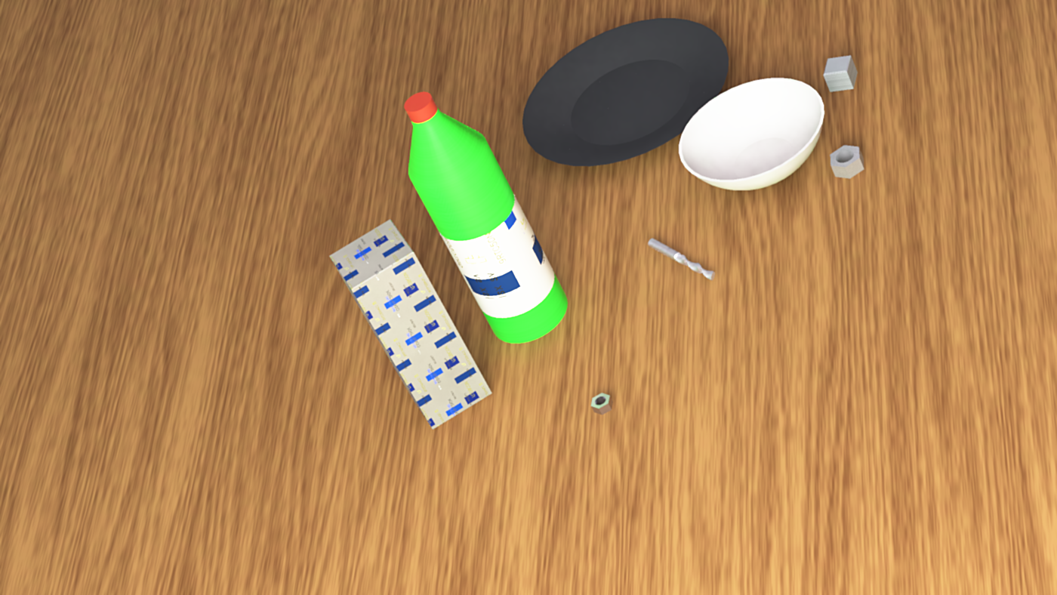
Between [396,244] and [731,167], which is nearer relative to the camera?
[396,244]

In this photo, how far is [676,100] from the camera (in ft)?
10.440

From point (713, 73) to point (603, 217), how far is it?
0.227 m

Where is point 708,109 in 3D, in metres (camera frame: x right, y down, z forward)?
(0.199, -0.209, 3.080)

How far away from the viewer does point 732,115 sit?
308.6cm

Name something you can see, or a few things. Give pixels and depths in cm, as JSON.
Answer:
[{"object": "nut", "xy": [602, 400], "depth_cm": 286.6}, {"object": "cube", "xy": [840, 73], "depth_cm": 307.0}]

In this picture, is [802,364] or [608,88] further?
[608,88]

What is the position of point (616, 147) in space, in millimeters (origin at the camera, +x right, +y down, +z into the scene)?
(100, -170, 3157)

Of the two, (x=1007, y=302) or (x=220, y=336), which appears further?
(x=220, y=336)

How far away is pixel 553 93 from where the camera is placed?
326.6cm

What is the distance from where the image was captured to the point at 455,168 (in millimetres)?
2835

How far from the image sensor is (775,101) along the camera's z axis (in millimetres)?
3074

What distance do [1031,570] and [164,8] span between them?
170.6 centimetres

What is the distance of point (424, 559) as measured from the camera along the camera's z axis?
2.802 meters

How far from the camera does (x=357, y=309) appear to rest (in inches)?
123.40

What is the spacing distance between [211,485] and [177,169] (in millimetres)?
597

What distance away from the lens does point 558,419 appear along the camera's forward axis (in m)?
2.877

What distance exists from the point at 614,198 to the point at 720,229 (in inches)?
6.23
